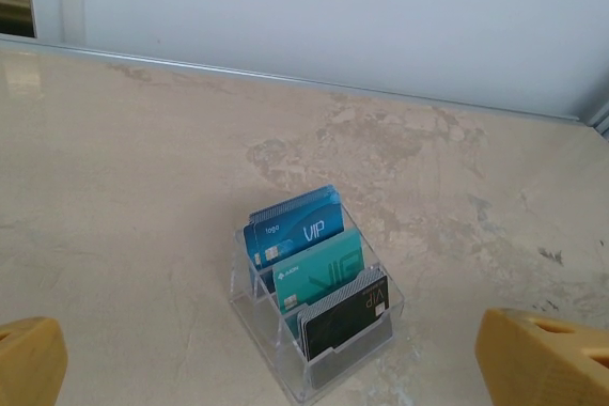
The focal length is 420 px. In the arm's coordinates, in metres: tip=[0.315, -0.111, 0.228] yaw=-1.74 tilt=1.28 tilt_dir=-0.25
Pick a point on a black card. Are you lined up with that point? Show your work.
Black card: at (344, 316)
Spot straight below the gripper: below the image
Error right in the image ≈ 0.105 m
Error up in the image ≈ 0.105 m
Image right, in the arm's axes = (cos(yaw), sin(yaw)) = (cos(-1.74), sin(-1.74)) = (-0.168, -0.986)
Image up, in the arm's axes = (-sin(yaw), cos(yaw)) = (0.986, -0.168)
Move = error right × image right + error up × image up = 0.105 × (-0.168, -0.986) + 0.105 × (0.986, -0.168) = (0.086, -0.121) m
Goal = tip + move = (0.315, -0.111) + (0.086, -0.121) = (0.401, -0.232) m
Length of the move = √(0.086² + (-0.121)²) = 0.148 m
Lined up (within 0.02 m)? 0.148 ≥ 0.02, so no
